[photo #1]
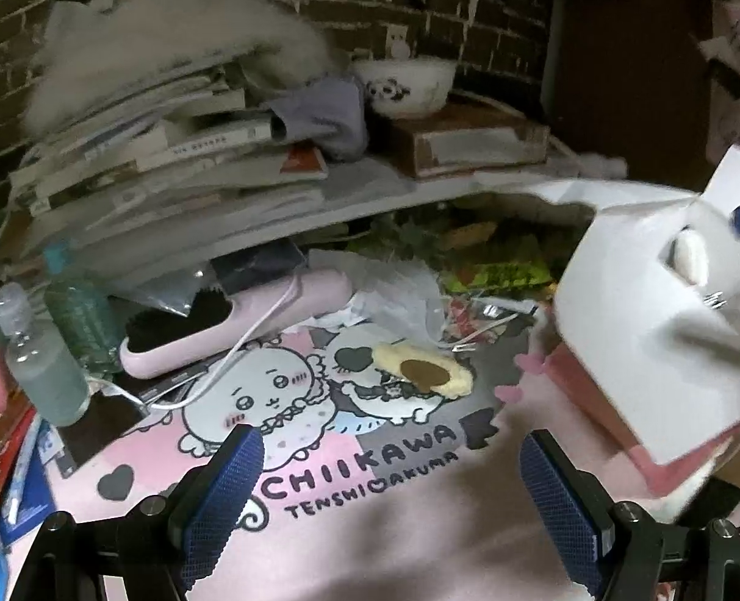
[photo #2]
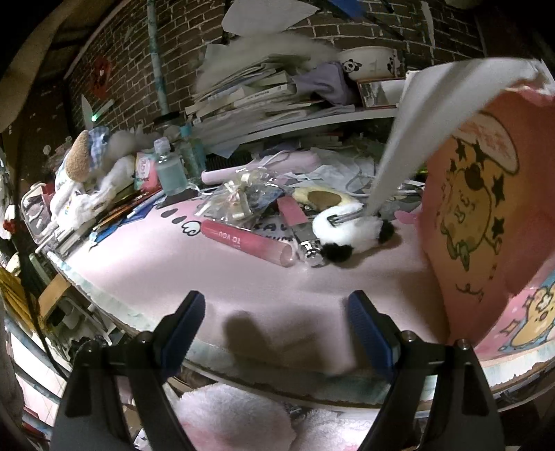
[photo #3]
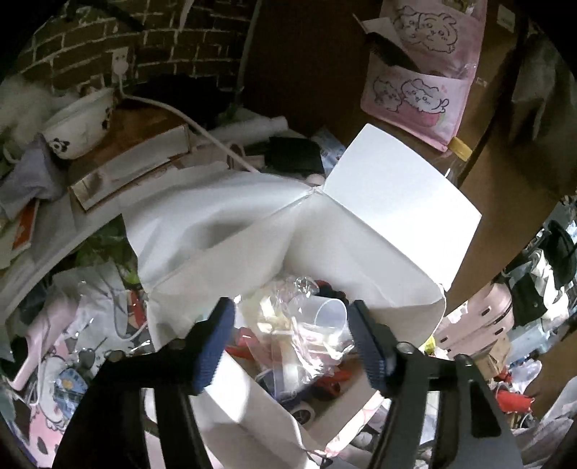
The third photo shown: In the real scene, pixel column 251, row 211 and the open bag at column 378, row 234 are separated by 100 millimeters, point to point.
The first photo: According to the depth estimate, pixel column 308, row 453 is 208 millimeters from the camera.
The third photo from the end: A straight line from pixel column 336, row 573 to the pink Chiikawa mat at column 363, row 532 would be 28 millimeters long.
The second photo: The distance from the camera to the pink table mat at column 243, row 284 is 154 millimeters.
